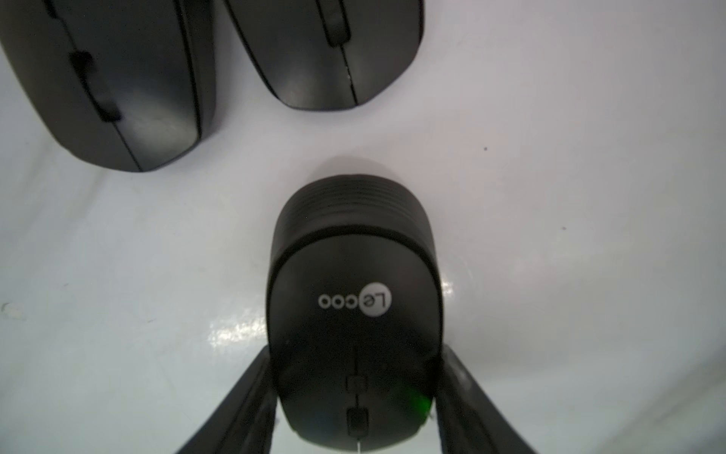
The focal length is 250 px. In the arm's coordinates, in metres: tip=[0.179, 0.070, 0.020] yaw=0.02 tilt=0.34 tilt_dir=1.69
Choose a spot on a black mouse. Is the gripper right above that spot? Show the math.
Black mouse: pixel (354, 275)
Going straight down, the gripper lands at: (356, 362)
Error right in the image: about -0.001 m
Error up in the image: about 0.039 m
Image right, in the arm's axes = (cos(yaw), sin(yaw)) = (cos(0.02), sin(0.02)) = (1.000, 0.020)
Image up, in the arm's axes = (-sin(yaw), cos(yaw)) = (-0.020, 1.000)
Move = error right * image right + error up * image up = -0.001 * (1.000, 0.020) + 0.039 * (-0.020, 1.000) = (-0.002, 0.039) m
New position = tip + move = (0.179, 0.070) + (-0.002, 0.039) = (0.177, 0.109) m
Distance to move = sqrt((-0.002)^2 + 0.039^2) = 0.039 m
Lined up (within 0.02 m)? 0.039 >= 0.02, so no
